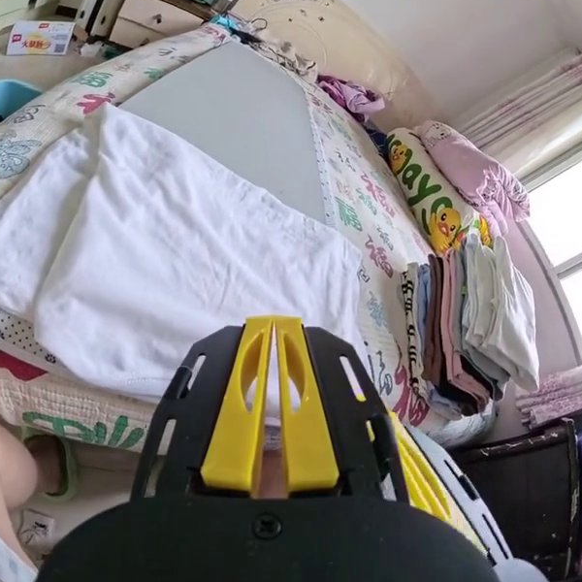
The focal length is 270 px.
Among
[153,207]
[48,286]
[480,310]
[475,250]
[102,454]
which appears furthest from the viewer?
[475,250]

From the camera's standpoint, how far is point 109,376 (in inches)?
7.28

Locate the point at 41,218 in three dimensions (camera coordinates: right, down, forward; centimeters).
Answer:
(-23.1, -7.4, 18.3)

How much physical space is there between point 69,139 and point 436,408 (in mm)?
859

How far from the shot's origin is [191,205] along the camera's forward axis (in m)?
0.303

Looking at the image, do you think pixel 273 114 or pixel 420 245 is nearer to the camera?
pixel 273 114

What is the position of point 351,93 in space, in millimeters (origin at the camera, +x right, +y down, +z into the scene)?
(443, -1398, 1633)

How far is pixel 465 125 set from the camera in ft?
5.852

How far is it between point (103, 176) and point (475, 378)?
32.24 inches

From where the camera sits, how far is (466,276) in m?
0.654

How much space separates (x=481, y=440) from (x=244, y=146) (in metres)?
1.552

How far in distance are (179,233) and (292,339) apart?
0.224m

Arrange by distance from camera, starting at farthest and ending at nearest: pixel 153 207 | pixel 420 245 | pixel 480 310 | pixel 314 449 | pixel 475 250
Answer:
pixel 420 245, pixel 475 250, pixel 480 310, pixel 153 207, pixel 314 449

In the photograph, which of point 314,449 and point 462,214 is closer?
point 314,449

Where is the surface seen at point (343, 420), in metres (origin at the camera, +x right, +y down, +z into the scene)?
(0.016, 0.037, 0.073)

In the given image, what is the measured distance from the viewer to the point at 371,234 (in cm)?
75.9

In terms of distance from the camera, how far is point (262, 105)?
0.699 meters

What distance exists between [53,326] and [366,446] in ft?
0.724

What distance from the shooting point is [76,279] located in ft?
0.580

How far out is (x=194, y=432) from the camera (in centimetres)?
6.7

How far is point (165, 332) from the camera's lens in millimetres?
225

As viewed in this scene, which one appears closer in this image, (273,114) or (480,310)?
(480,310)

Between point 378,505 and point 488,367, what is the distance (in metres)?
0.709
